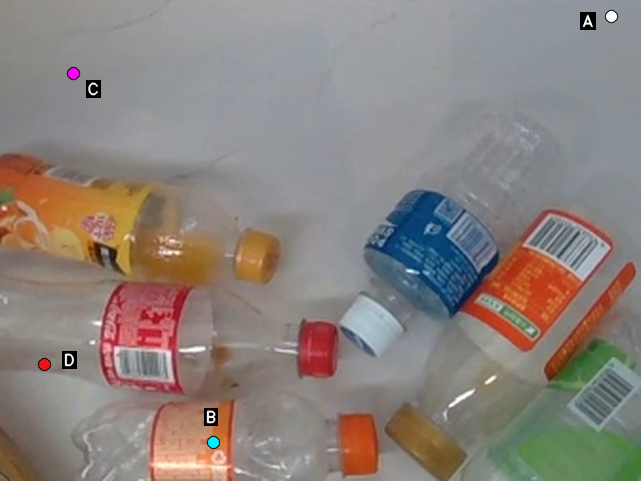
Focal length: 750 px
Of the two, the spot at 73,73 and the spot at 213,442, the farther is the spot at 73,73.
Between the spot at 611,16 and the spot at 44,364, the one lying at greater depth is the spot at 611,16.
